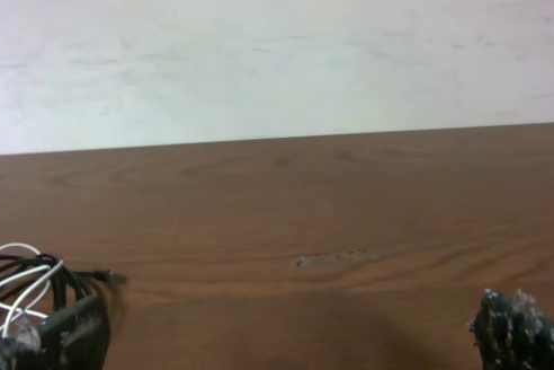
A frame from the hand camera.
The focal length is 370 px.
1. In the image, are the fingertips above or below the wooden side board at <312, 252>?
below
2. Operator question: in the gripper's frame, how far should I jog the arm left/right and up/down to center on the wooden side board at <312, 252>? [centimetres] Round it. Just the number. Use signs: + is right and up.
(3, -13)
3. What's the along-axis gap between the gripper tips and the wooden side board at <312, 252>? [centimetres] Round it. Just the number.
24
